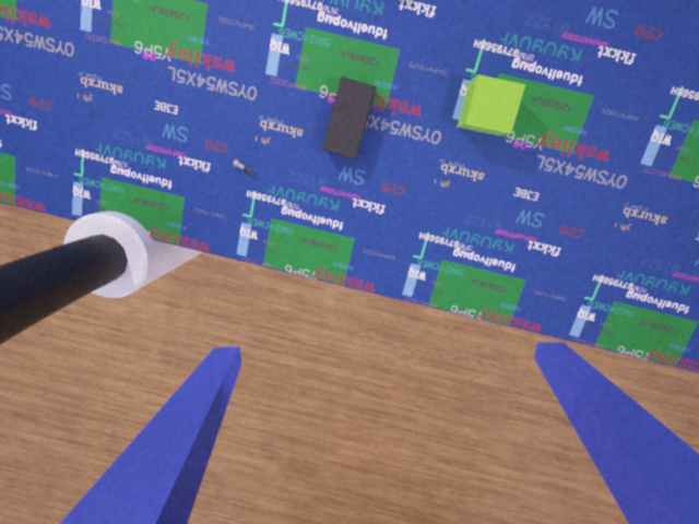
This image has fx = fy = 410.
Q: How far does the camera sit from the cube at (490, 105)?
A: 34.2 centimeters.
Q: Let me know the depth of the point at (600, 311).
A: 42.2 centimeters.
Q: At what distance from the camera does the point at (251, 306) appear?
A: 118.8 centimeters.
Q: What's the distance to the bolt at (243, 167) from the camera position?
A: 40.3 centimeters.
Q: From the camera, how far is the block at (348, 118)?
A: 36.8 centimeters.
Q: What's the range from the camera to the point at (365, 416)?
A: 125.6 centimeters.
Q: Which one is farther, camera-wise: the point at (646, 110) or the point at (530, 488)?
A: The point at (530, 488).
Q: What's the distance between the bolt at (243, 167) and the cube at (490, 105)?
A: 23.3 centimeters.
